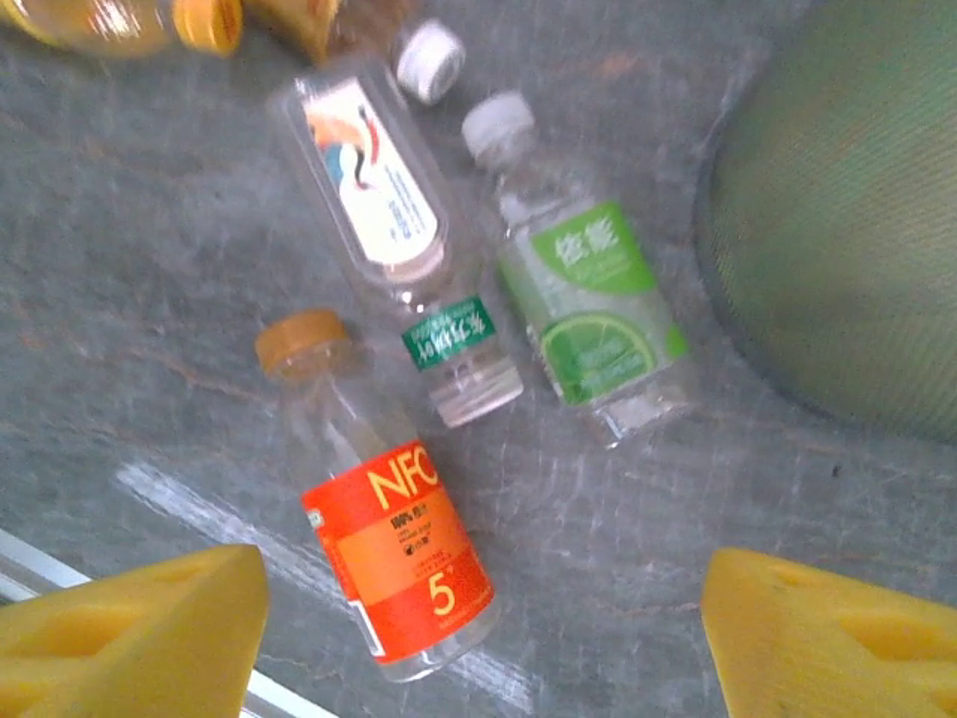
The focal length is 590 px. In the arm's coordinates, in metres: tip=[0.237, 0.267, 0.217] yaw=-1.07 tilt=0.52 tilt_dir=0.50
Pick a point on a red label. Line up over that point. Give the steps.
Red label: pixel (413, 579)
Where the gripper would land: (486, 451)
Gap right in the picture: about -0.028 m
Gap up in the picture: about -0.043 m
Picture right, in the arm's axes = (cos(yaw), sin(yaw)) = (cos(-1.07), sin(-1.07)) = (0.480, -0.877)
Picture up, in the arm's axes = (-sin(yaw), cos(yaw)) = (0.877, 0.480)
Move = gap right * picture right + gap up * picture up = -0.028 * (0.480, -0.877) + (-0.043) * (0.877, 0.480) = (-0.051, 0.004) m
Goal = tip + move = (0.237, 0.267) + (-0.051, 0.004) = (0.186, 0.271) m
Distance to move = sqrt((-0.051)^2 + 0.004^2) = 0.051 m
Lined up before the move (within 0.02 m)? 0.051 >= 0.02, so no
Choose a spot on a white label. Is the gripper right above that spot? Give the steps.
White label: pixel (394, 220)
Where the gripper would land: (486, 451)
Gap right in the picture: about -0.038 m
Gap up in the picture: about 0.099 m
Picture right, in the arm's axes = (cos(yaw), sin(yaw)) = (cos(-1.07), sin(-1.07)) = (0.480, -0.877)
Picture up, in the arm's axes = (-sin(yaw), cos(yaw)) = (0.877, 0.480)
Move = gap right * picture right + gap up * picture up = -0.038 * (0.480, -0.877) + 0.099 * (0.877, 0.480) = (0.069, 0.081) m
Goal = tip + move = (0.237, 0.267) + (0.069, 0.081) = (0.306, 0.348) m
Distance to move = sqrt(0.069^2 + 0.081^2) = 0.106 m
Lined up (within 0.02 m)? 0.106 >= 0.02, so no
